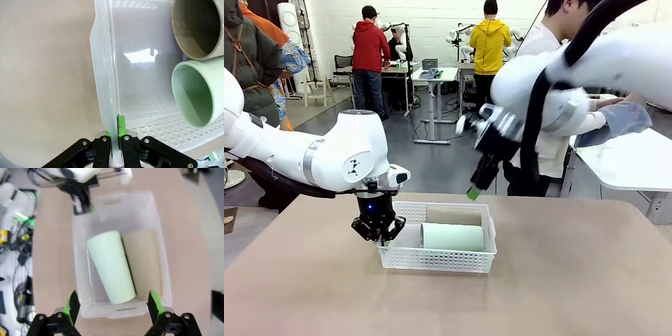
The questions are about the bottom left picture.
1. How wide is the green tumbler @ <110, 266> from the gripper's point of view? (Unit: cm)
Approximately 6.7 cm.
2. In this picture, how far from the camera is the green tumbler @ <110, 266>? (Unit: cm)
Approximately 26.1 cm.
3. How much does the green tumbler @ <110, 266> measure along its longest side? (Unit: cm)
Approximately 15.4 cm.
